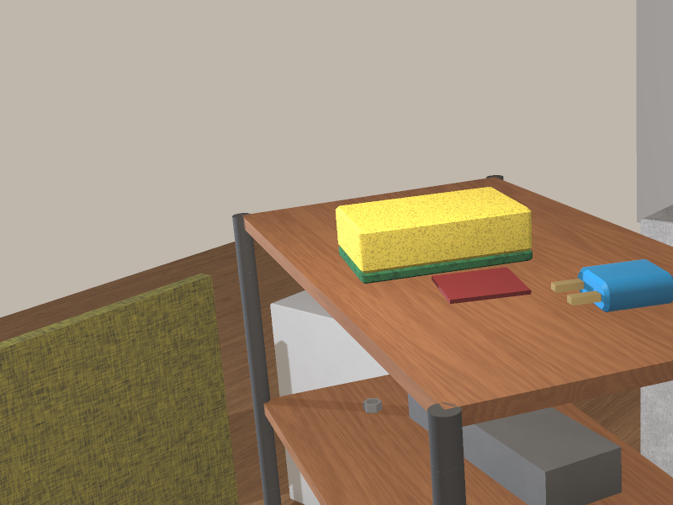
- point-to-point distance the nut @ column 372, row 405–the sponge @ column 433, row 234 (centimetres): 23.1
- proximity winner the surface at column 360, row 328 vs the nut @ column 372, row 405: surface at column 360, row 328
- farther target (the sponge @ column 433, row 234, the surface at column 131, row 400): surface at column 131, row 400
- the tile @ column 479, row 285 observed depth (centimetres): 57.8
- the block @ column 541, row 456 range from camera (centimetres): 64.3
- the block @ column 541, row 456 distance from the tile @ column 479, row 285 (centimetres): 13.5
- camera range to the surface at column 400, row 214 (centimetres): 62.6
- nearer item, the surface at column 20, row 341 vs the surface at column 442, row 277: surface at column 442, row 277
